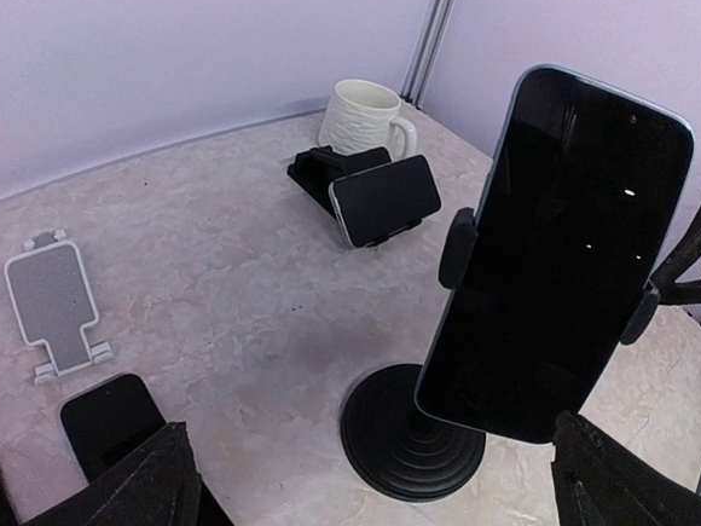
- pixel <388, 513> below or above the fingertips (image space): below
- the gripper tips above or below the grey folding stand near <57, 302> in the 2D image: below
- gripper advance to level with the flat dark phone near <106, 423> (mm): 94
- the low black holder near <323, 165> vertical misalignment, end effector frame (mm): 56 down
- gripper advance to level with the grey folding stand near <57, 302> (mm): 149
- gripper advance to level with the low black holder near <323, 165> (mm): 424
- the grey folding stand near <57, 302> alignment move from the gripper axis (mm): 233 left, 71 down
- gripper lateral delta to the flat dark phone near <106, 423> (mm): 180 left
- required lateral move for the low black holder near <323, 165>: left
